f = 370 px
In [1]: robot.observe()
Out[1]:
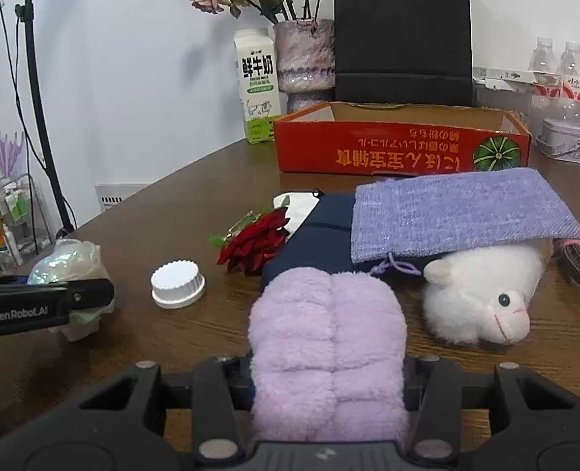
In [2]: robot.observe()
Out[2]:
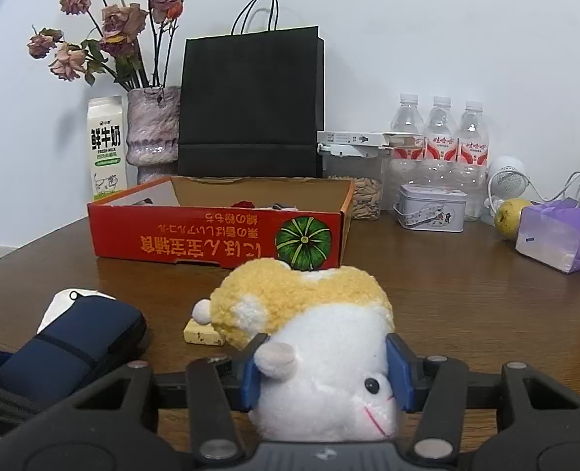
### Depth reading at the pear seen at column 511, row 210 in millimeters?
around 481 millimetres

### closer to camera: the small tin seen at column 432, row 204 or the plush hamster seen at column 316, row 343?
the plush hamster

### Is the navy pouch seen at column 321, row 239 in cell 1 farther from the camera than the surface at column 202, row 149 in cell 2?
no

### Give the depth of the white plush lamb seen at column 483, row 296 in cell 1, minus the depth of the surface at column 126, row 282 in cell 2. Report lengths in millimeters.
-211 millimetres

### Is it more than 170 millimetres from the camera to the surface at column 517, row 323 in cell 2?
yes

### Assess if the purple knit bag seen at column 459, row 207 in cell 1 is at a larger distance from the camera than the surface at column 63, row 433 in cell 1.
yes

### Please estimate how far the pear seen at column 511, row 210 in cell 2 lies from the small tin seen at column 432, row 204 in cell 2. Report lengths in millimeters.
around 128 millimetres

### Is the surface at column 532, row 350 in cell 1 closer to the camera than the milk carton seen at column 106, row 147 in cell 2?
yes

